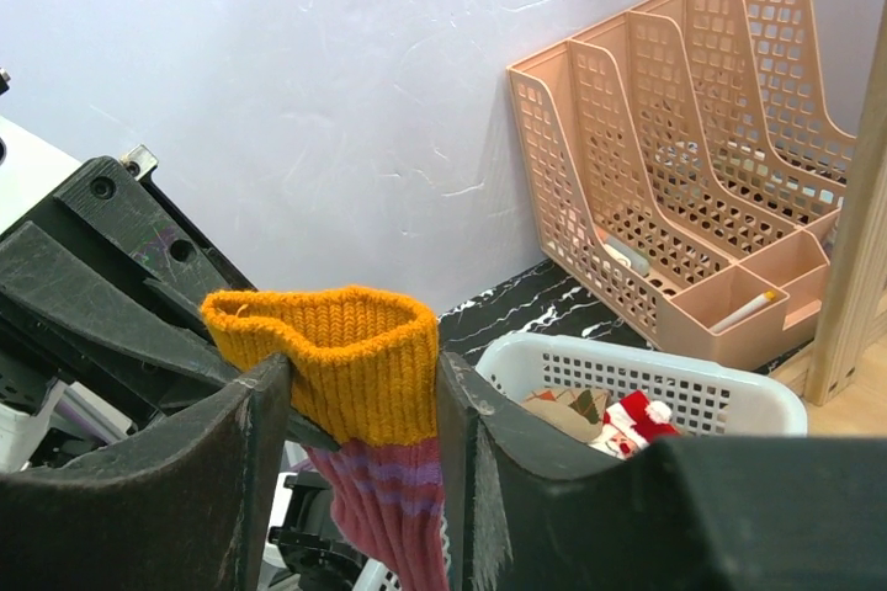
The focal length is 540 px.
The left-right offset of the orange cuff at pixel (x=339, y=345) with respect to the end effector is 0.5 cm left.
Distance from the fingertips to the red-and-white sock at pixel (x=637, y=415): 40.8 cm.
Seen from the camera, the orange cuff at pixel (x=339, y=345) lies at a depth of 14.8 cm.
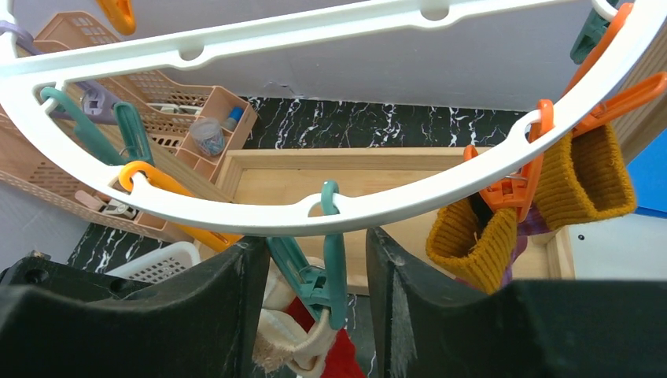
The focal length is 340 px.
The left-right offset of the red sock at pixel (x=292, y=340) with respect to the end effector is 1.0 cm left.
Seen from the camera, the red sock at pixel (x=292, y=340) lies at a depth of 14.7 cm.
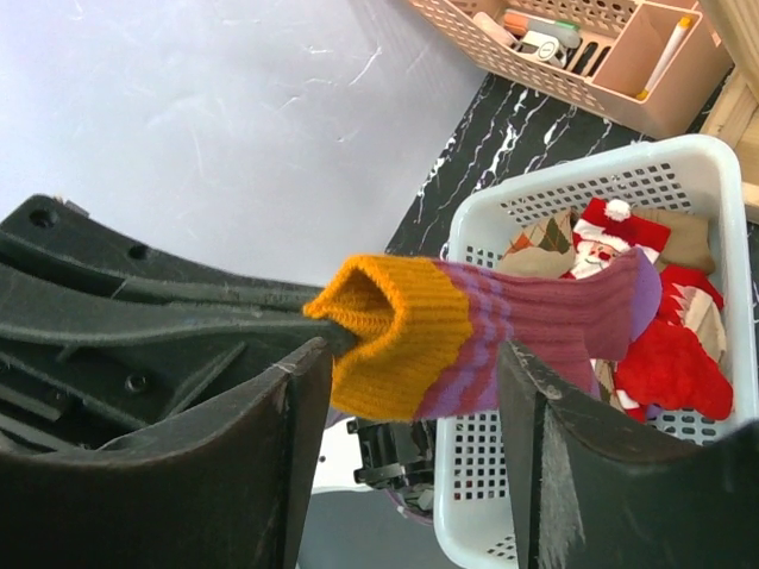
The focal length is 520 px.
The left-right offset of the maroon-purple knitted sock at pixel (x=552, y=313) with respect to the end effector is 5.6 cm right.
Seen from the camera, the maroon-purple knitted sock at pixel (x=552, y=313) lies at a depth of 21.7 cm.
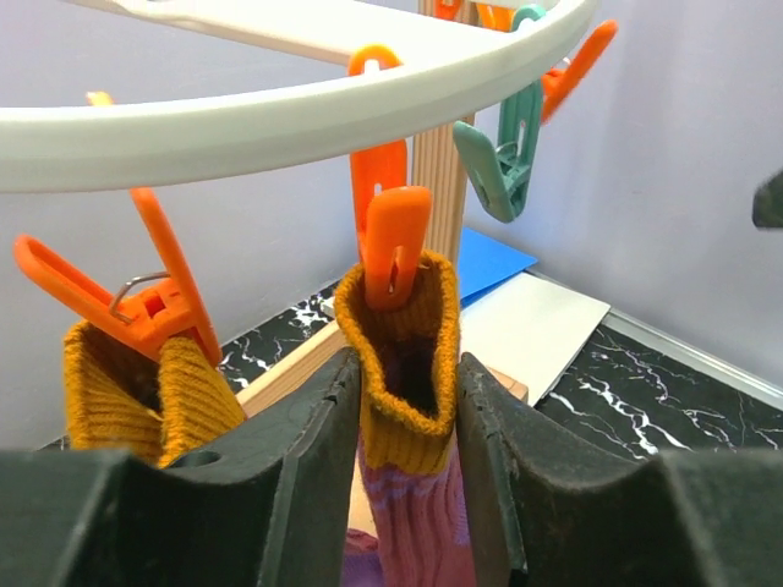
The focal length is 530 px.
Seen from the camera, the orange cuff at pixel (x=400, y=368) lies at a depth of 15.6 cm.
